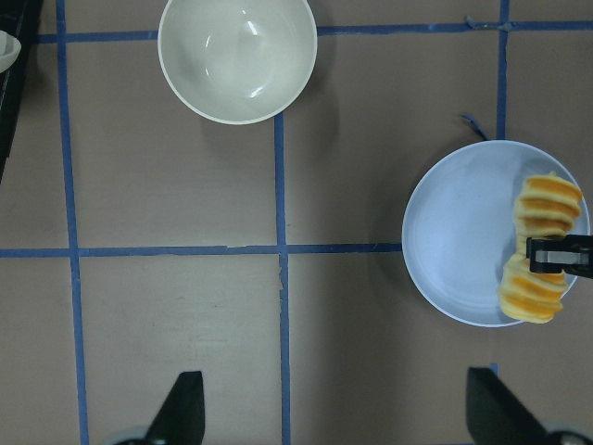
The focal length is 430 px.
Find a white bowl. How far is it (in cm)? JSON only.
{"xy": [237, 57], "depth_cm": 46.5}
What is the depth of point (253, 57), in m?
0.465
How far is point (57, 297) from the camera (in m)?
0.502
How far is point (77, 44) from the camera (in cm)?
47.9
